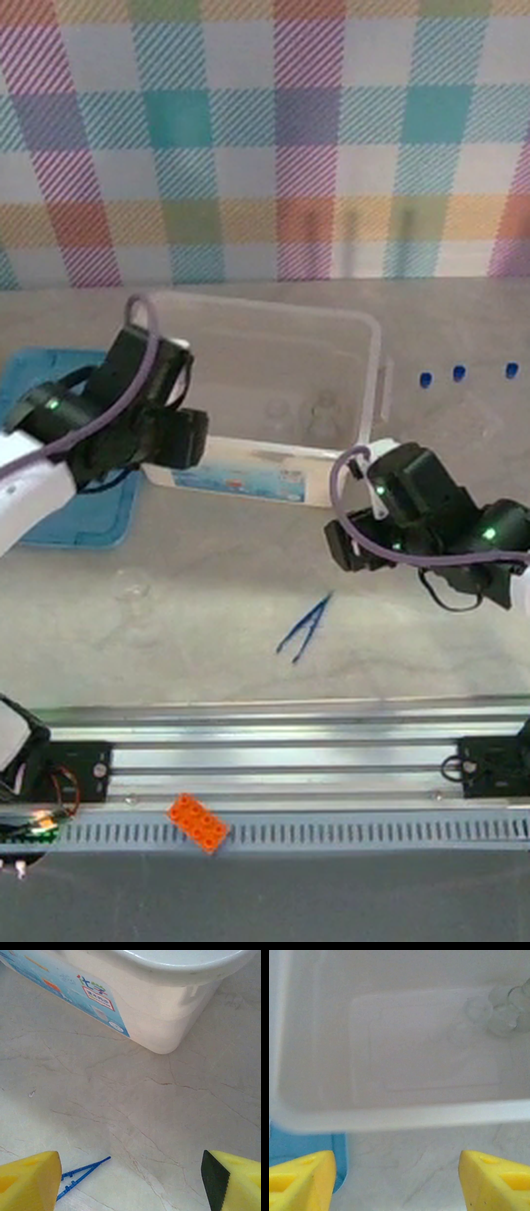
Does the petri dishes at (507, 1009) appear on the left or right relative to the tool tip?
Answer: right
Does the white bin at (284, 1091) appear on the left or right relative to the tool tip?
Answer: left
In the tool frame, where vertically is the petri dishes at (507, 1009) compared with the gripper's line of pointing? Measure in inches. Digits only. Count down as positive.
Answer: -1.3
fingertips to the petri dishes at (507, 1009), forward component along the approach axis only? Measure in inches. Digits only.
Answer: 9.5
How far must I push the gripper forward so the fingertips line up with the white bin at (284, 1091)? Measure in inches. Digits only.
Answer: 2.7
